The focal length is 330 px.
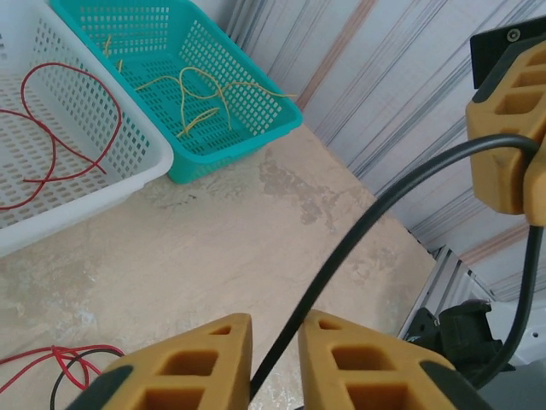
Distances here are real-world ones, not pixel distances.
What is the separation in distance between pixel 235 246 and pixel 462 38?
521mm

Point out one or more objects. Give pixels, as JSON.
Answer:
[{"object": "thin black cable", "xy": [367, 222]}]

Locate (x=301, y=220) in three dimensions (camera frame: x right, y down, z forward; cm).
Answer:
(5.6, 3.1, 58.5)

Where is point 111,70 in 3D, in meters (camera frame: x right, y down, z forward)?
(-0.206, -0.172, 0.429)

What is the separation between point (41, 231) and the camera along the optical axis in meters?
0.29

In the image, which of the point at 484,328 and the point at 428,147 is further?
the point at 428,147

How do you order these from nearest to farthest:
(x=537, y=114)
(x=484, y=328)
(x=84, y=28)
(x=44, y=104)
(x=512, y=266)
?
(x=537, y=114) < (x=484, y=328) < (x=44, y=104) < (x=84, y=28) < (x=512, y=266)

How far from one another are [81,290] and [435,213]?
26.92 inches

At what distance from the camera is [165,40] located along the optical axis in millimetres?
656

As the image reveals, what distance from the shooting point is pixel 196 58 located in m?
0.66

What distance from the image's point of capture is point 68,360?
0.32 metres

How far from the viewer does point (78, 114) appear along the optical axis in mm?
463

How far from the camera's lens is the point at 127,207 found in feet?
1.48

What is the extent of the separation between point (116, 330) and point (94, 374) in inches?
1.82

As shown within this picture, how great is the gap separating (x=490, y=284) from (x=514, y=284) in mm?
44

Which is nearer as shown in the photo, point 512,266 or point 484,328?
point 484,328

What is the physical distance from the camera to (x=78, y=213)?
0.31 meters

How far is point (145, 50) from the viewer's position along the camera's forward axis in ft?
2.08
